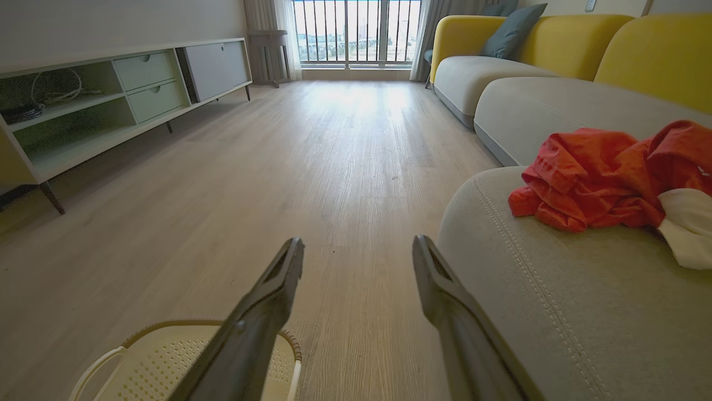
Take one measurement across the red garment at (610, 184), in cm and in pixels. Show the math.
Real size ~ 10.4 cm
Opposite edges: (608, 131), (613, 225)
Apparent size = sqrt((613 - 608)**2 + (225 - 131)**2) = 94 px
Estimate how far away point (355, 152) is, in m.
1.470
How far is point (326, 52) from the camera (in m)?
3.575
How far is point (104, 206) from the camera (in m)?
1.060
